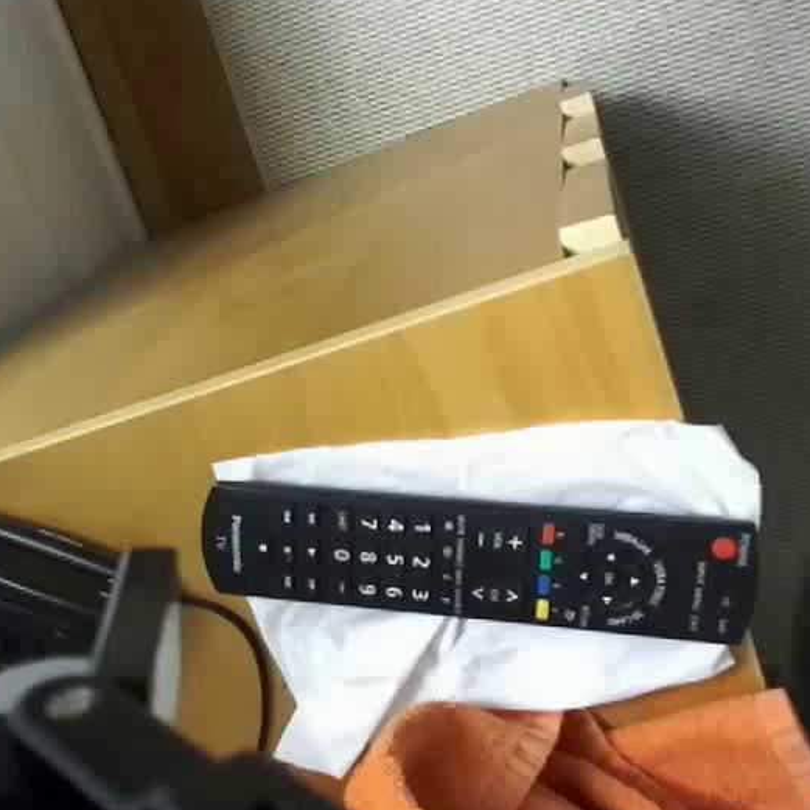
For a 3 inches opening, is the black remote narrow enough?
yes
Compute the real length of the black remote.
8.3 inches
